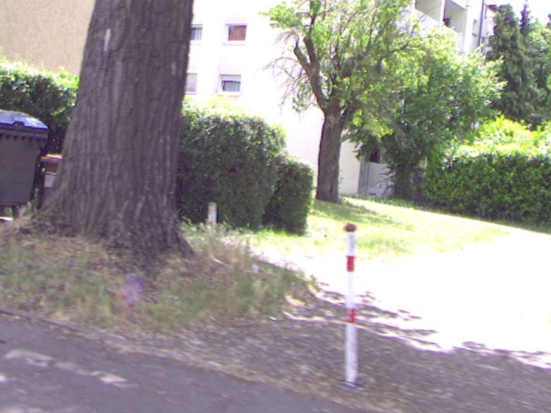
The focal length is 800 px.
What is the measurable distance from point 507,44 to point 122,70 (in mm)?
44800

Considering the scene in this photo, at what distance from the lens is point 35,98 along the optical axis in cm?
1174

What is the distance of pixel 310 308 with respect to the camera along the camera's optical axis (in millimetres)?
7616

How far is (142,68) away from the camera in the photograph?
22.8 feet

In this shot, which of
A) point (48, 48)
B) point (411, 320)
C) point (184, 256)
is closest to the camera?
point (184, 256)

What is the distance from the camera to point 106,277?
6.20 m

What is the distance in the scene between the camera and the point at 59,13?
19676 millimetres

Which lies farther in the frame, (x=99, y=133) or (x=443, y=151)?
(x=443, y=151)

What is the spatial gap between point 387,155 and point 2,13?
21.9 metres

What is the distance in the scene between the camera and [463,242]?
59.2 ft

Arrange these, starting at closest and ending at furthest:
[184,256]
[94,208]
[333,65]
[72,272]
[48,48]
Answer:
[72,272], [94,208], [184,256], [48,48], [333,65]

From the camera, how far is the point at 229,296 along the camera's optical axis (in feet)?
22.3

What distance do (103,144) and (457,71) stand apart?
28.8 meters

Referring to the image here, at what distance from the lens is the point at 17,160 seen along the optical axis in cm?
1030

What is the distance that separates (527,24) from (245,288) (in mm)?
48547

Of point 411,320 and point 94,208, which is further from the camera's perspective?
point 411,320

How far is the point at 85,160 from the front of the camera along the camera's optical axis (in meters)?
6.98

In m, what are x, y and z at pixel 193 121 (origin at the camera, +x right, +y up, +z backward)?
(-1.35, 1.33, -12.96)

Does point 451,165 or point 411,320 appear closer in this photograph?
point 411,320

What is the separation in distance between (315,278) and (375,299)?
66 cm

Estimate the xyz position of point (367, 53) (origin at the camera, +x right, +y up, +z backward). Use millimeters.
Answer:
(2392, 3970, -21969)

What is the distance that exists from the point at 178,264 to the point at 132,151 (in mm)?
1038

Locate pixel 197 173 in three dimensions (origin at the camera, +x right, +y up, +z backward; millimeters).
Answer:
(-1290, 507, -12971)
